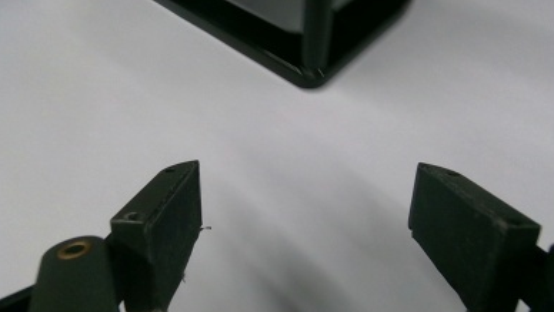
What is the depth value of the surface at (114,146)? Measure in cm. 18.4 centimetres from the camera.
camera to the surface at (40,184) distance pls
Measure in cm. The surface at (40,184) sits about 17.0 centimetres away.
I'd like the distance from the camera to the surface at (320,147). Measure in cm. Close to 18.2 centimetres.
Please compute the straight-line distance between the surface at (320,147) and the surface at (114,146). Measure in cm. I get 12.2 centimetres.
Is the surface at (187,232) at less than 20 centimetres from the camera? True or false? true
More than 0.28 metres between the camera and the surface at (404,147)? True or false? false
